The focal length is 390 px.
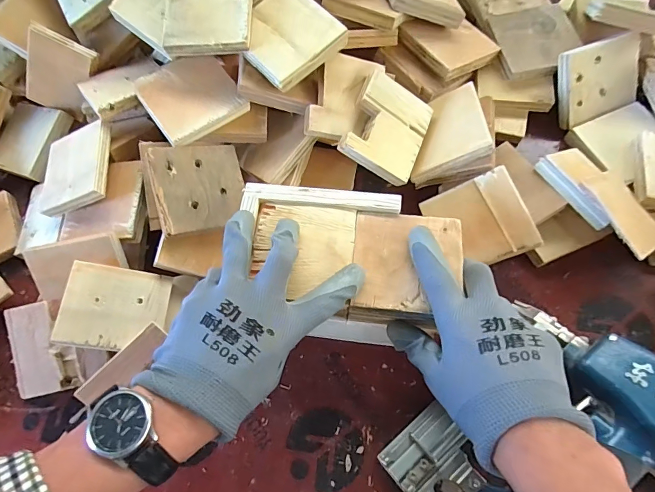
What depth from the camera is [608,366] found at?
1.111 feet

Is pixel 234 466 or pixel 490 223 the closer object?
pixel 234 466

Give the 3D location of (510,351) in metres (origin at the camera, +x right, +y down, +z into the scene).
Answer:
(0.124, 0.072, 0.279)

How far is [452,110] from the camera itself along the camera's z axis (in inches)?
17.25

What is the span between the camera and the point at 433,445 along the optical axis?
13.40 inches

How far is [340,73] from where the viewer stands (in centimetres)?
41.4

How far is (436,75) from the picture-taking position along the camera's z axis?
1.522 feet

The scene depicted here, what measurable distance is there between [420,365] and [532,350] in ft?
0.268

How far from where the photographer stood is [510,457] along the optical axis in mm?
251

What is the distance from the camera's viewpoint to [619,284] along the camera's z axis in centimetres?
42.6

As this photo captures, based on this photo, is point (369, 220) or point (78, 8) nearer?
point (369, 220)

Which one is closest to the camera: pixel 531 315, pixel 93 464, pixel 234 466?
pixel 93 464

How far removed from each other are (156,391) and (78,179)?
10.19 inches

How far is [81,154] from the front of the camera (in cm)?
39.8

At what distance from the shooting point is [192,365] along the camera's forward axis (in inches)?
10.35

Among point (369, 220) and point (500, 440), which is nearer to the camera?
point (500, 440)

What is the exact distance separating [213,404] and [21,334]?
0.238m

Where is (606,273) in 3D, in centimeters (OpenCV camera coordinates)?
(28.5, 2.9, 42.9)

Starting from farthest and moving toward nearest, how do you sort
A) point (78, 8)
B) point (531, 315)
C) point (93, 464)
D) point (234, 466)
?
point (78, 8)
point (531, 315)
point (234, 466)
point (93, 464)

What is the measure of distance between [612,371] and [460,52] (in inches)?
13.92

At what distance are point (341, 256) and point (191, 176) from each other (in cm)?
17.2

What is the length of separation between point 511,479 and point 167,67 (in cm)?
46.5

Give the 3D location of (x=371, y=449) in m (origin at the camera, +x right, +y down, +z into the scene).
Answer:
(0.039, 0.186, 0.359)
